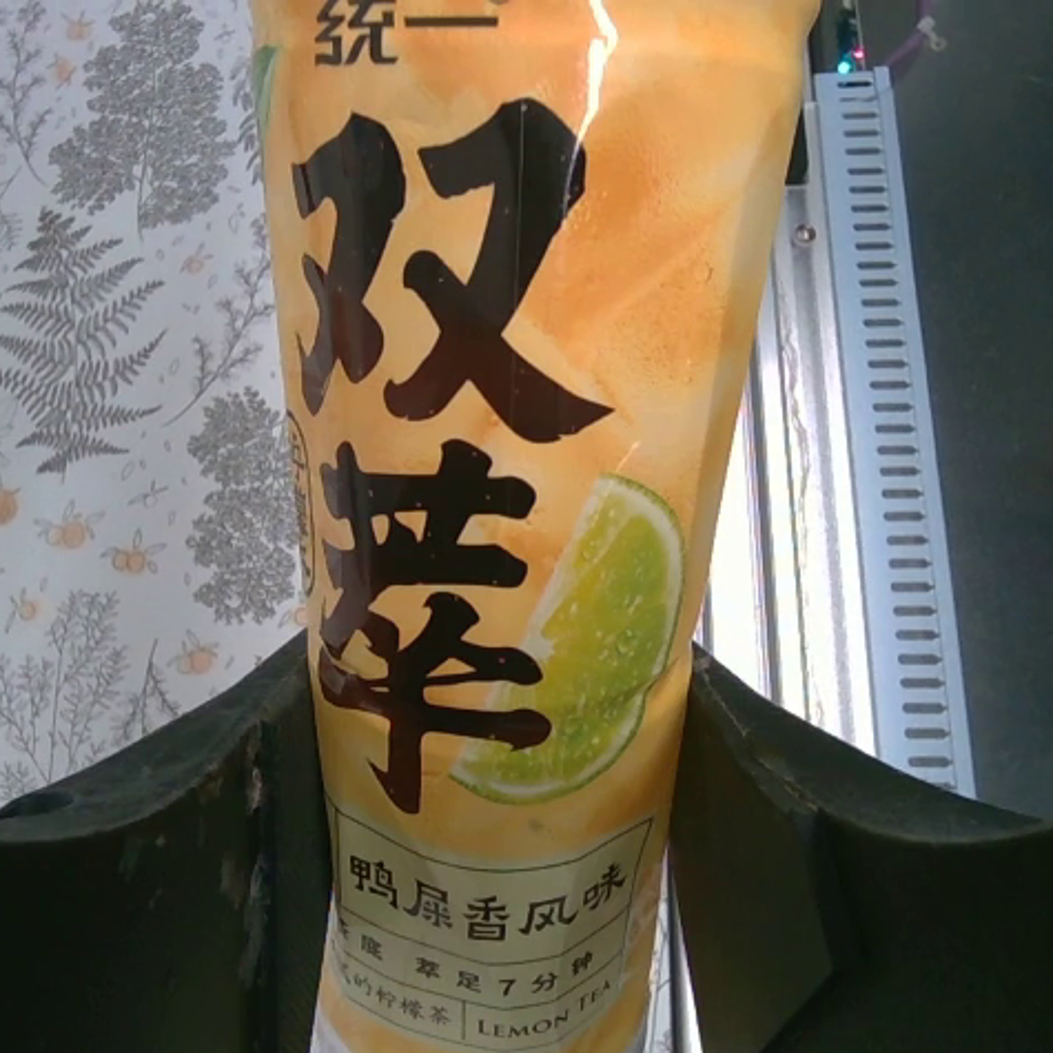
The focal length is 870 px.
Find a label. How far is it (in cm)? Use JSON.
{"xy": [497, 963], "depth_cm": 11.3}
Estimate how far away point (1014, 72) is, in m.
0.460
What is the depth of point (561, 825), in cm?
10.4
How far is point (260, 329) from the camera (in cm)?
45.3
